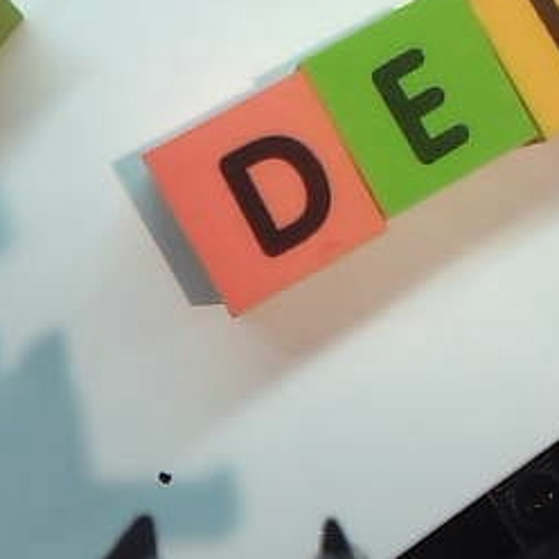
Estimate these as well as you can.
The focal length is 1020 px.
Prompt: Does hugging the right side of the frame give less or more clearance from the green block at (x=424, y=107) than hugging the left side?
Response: less

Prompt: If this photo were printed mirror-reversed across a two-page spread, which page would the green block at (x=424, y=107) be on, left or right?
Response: left

